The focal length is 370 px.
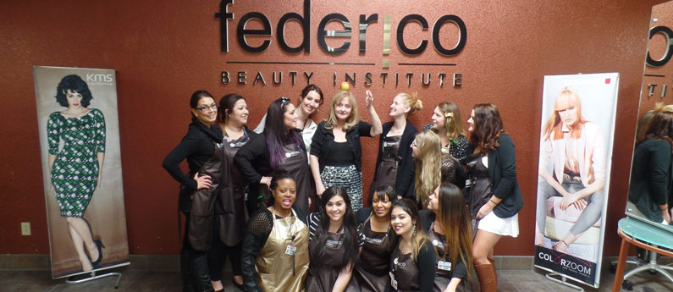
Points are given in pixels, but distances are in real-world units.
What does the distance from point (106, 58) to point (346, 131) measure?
7.46 ft

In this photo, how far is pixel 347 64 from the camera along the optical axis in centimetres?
337

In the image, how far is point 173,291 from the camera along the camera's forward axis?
3158 mm

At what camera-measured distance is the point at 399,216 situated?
2.39 metres

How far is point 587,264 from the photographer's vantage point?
3.11m

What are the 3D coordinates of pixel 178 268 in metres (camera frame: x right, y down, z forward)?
(-1.54, 1.19, 3.57)

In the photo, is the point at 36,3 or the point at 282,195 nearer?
the point at 282,195

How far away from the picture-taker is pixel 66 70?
2.98 m

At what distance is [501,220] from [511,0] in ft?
6.57

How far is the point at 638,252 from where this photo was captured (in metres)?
3.55

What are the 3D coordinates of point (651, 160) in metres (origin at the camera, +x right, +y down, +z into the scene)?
(2.20, 0.10, 2.56)

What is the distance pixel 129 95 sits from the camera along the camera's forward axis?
335 centimetres

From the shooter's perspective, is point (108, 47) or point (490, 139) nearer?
point (490, 139)

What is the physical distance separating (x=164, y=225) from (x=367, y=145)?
210 cm

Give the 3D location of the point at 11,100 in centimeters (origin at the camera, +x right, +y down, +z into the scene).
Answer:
(-293, -41, 330)

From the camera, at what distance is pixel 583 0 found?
10.9ft

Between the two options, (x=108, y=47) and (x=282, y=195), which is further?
(x=108, y=47)

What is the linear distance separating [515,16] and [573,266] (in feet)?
7.44

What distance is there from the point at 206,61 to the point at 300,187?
1.47 m

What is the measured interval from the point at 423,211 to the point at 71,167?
2866 millimetres

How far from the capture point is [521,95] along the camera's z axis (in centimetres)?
341
